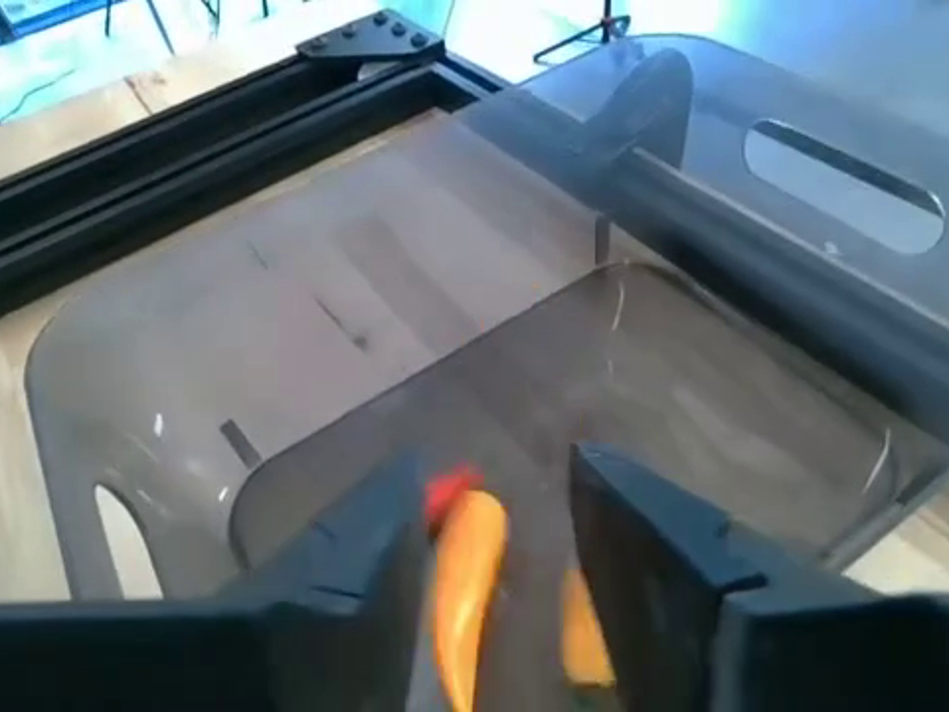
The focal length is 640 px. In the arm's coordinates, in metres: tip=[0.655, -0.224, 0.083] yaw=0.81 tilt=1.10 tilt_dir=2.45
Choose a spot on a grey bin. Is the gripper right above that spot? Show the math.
Grey bin: pixel (396, 356)
Where the gripper would land: (531, 628)
Error right in the picture ~ -0.039 m
Error up in the picture ~ 0.095 m
Picture right, in the arm's axes = (cos(yaw), sin(yaw)) = (cos(0.81), sin(0.81)) = (0.689, 0.724)
Picture up, in the arm's axes = (-sin(yaw), cos(yaw)) = (-0.724, 0.689)
Move = error right * picture right + error up * picture up = -0.039 * (0.689, 0.724) + 0.095 * (-0.724, 0.689) = (-0.096, 0.037) m
New position = tip + move = (0.655, -0.224) + (-0.096, 0.037) = (0.559, -0.187) m
Length of the move = sqrt((-0.096)**2 + 0.037**2) = 0.103 m
Lined up (within 0.02 m)? 0.103 >= 0.02, so no
